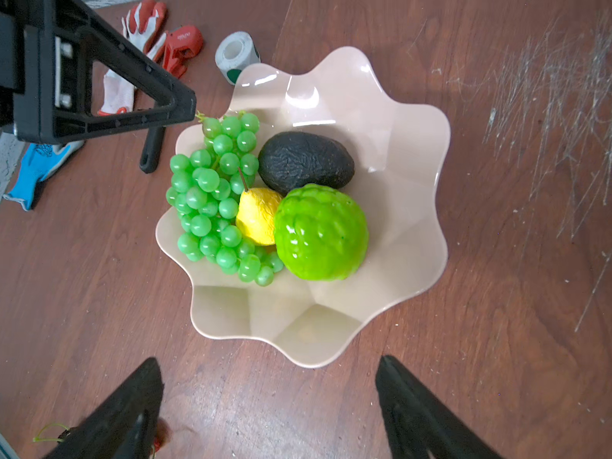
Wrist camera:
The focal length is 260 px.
Q1. the depth at the spot at pixel (438, 248)? Reply in plain English.
A1. Maybe 18.1 cm.

Q2. Identify whichever of the spot at pixel (115, 326) and the spot at pixel (515, 265) lies farther from the camera. Reply in plain English.
A2. I think the spot at pixel (115, 326).

Q3. So how far away from us is the spot at pixel (396, 396) in this picture? Reply in plain English.
A3. Its depth is about 8.7 cm.

Q4. Where along the depth axis is the spot at pixel (503, 283), counting from the camera? Reply in plain English.
A4. Roughly 22.7 cm from the viewpoint.

Q5. Depth-wise, the spot at pixel (24, 126) or the spot at pixel (175, 362): which comes first? Reply in plain English.
A5. Closer: the spot at pixel (24, 126)

Q6. Kindly provide the distance between the spot at pixel (24, 126) and the spot at pixel (396, 396). Reply in plain English.
A6. About 18.6 cm.

